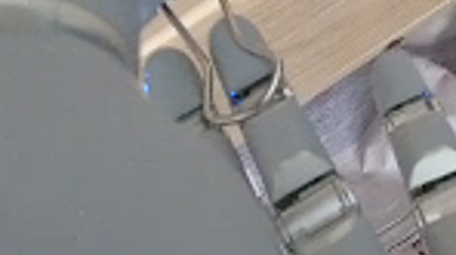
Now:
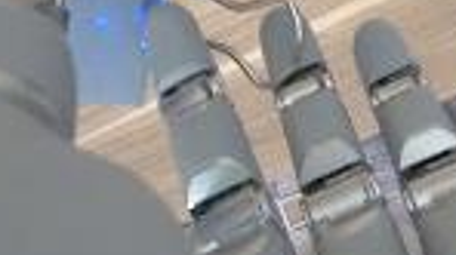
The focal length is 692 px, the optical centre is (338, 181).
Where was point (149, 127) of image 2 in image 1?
hidden
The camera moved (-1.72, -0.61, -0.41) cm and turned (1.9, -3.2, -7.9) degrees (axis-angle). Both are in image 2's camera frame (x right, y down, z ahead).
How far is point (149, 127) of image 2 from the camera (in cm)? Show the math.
Match in image 1: hidden, so can't triangulate
Estimated depth: about 40.5 cm
